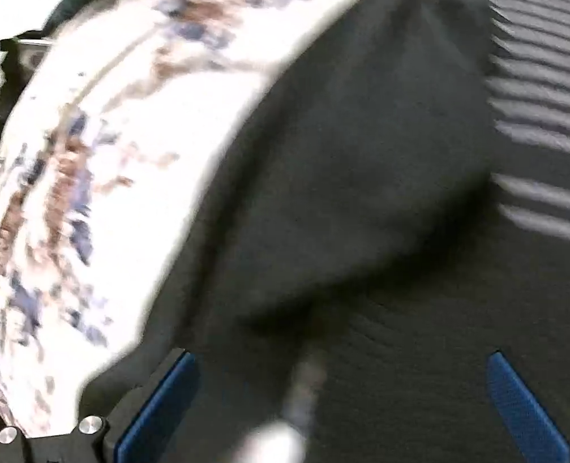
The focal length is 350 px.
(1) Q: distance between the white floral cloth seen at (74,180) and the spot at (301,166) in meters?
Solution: 0.275
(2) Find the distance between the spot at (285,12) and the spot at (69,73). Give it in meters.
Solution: 0.367
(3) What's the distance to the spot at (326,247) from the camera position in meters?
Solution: 0.192
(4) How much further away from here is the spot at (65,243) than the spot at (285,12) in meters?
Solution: 0.044
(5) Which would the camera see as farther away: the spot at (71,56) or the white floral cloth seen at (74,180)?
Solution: spot at (71,56)
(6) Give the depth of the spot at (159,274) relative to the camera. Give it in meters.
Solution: 0.249
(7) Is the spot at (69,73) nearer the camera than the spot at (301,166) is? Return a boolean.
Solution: False
